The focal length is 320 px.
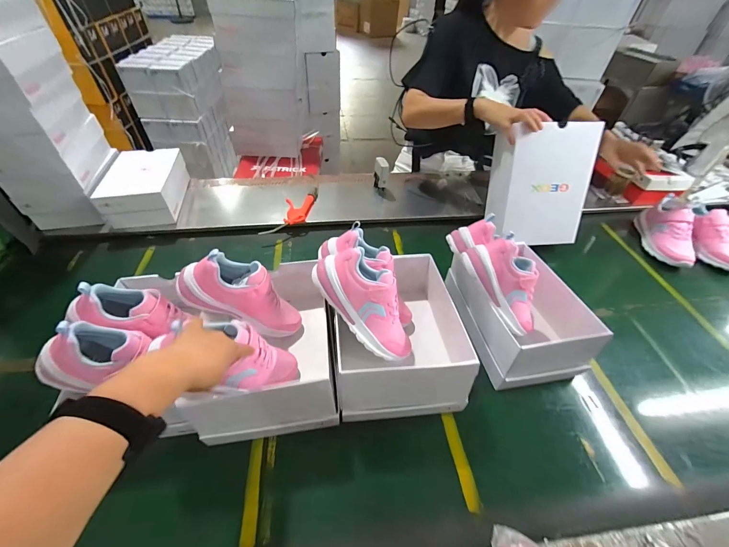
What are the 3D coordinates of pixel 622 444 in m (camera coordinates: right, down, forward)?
(0.470, 0.312, 0.574)

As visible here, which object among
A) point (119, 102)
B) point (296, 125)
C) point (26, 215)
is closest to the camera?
point (26, 215)

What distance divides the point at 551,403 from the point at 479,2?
1107mm

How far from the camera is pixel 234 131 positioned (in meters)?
1.412

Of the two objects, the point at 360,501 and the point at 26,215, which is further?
the point at 26,215

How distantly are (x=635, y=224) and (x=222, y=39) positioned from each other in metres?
1.647

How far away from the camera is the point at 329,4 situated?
1578 millimetres

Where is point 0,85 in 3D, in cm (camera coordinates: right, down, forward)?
(-74.4, -38.4, 64.3)

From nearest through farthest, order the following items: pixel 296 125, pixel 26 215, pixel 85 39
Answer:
pixel 26 215 → pixel 296 125 → pixel 85 39

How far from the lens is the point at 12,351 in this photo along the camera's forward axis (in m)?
0.672

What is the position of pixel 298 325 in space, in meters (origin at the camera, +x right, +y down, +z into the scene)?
(-0.142, 0.112, 0.673)

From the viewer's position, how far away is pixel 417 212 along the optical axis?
3.844 feet

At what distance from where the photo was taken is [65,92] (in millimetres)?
809

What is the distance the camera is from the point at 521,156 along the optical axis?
31.33 inches

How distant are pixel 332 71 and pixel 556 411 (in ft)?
6.539

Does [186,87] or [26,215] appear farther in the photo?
[186,87]

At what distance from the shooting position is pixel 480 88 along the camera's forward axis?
0.982 m

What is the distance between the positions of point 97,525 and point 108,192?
757mm

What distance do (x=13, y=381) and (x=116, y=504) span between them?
427 millimetres

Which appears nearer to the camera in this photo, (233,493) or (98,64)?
(233,493)

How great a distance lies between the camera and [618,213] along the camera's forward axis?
1173mm

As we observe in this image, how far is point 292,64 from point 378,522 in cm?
151.5

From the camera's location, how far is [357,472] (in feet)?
1.754
